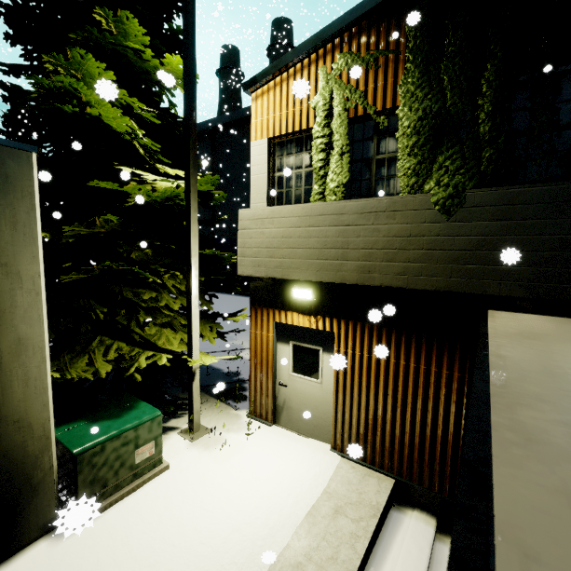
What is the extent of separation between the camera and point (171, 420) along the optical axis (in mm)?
6939

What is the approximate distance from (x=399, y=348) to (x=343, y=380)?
1321 millimetres

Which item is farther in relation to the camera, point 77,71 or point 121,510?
point 77,71

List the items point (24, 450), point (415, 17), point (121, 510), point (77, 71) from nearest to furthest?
point (415, 17) < point (24, 450) < point (121, 510) < point (77, 71)

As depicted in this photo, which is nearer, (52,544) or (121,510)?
(52,544)

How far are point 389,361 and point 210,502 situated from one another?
12.2 feet

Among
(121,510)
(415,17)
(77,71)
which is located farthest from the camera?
(77,71)

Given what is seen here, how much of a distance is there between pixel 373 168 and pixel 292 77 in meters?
2.61

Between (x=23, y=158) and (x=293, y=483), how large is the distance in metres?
6.09

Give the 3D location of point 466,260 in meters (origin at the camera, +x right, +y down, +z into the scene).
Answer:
(2.67, -0.37, 4.37)

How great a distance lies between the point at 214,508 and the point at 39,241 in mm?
4536

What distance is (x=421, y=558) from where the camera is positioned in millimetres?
4326

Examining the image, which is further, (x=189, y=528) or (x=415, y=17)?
(x=189, y=528)

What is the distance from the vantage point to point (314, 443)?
6.34 meters

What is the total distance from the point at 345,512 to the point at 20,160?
6623mm

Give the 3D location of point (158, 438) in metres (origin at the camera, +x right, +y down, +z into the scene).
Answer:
(-2.23, 2.69, 5.28)

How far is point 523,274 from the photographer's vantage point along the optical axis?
158 inches

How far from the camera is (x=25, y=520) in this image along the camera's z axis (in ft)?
12.9

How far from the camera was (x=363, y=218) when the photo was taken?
519 centimetres

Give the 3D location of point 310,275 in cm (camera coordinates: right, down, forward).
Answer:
(50, -20, 588)

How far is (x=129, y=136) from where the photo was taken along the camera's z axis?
648cm

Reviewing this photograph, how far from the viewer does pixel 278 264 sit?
6.31m

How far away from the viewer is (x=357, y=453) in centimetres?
241
